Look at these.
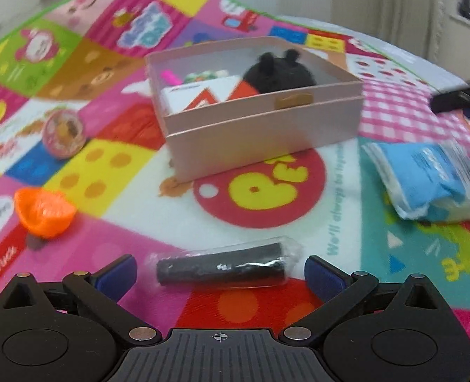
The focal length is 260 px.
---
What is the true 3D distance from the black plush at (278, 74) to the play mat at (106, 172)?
19.6 centimetres.

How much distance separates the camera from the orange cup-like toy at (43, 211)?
17.3 centimetres.

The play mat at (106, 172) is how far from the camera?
23.4 centimetres.

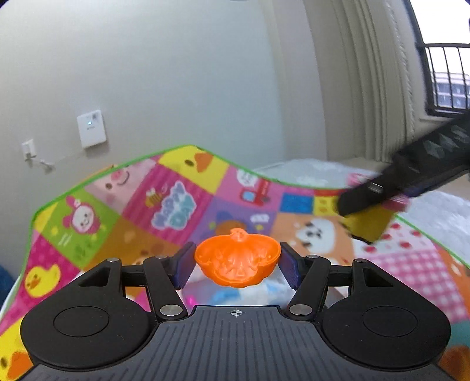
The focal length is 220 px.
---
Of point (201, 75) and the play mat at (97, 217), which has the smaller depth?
The play mat at (97, 217).

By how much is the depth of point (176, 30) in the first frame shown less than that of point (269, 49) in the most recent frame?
58.0 centimetres.

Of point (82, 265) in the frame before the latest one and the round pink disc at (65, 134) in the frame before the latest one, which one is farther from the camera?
The round pink disc at (65, 134) in the frame before the latest one.

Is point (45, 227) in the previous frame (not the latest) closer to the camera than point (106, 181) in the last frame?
Yes.

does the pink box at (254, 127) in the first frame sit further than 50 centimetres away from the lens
No.

